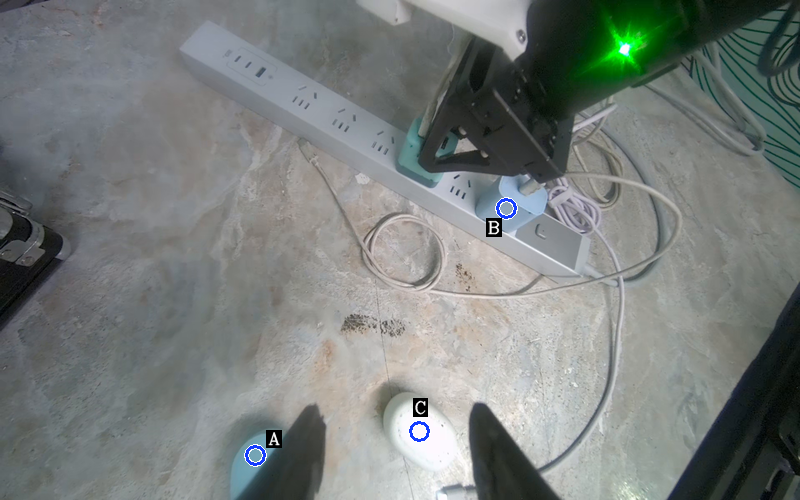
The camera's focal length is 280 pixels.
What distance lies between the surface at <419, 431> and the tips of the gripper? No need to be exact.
13 cm
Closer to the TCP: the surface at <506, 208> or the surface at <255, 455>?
the surface at <255, 455>
